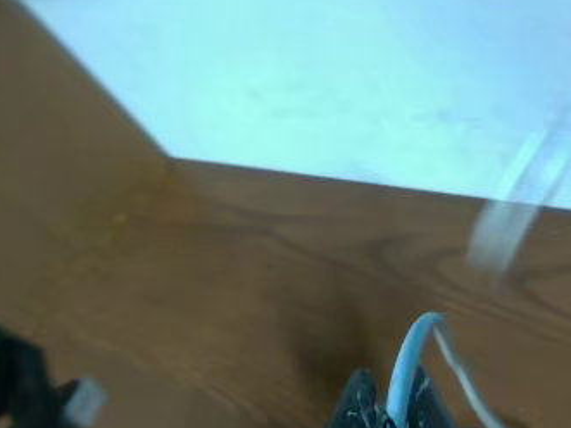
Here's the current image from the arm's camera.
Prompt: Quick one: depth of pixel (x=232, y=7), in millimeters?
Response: 641

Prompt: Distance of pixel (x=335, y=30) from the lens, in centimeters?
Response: 57.9

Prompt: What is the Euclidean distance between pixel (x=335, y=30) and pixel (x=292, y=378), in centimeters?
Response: 39.9

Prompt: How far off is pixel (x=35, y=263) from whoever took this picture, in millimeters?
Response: 969

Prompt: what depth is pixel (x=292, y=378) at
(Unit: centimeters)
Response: 67.0

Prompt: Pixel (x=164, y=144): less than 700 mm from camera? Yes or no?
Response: No

